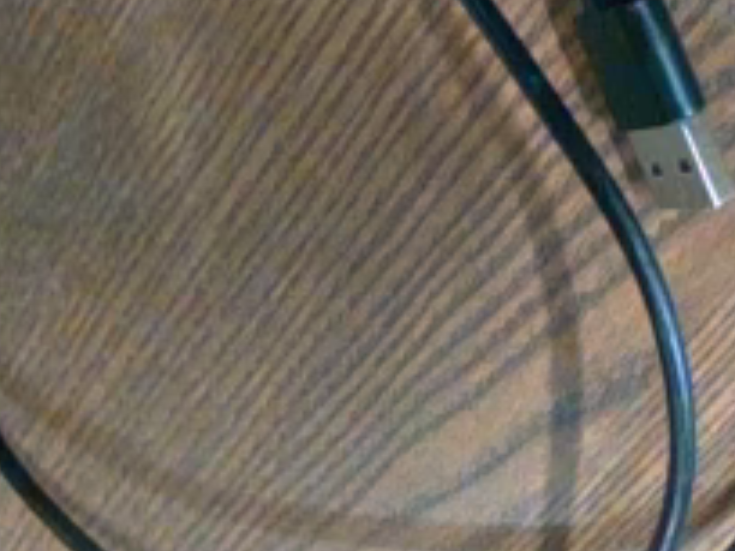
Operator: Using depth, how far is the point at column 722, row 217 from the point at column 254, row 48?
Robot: roughly 7.2cm
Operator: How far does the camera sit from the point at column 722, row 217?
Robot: roughly 16.2cm
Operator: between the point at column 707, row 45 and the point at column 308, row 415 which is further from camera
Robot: the point at column 308, row 415
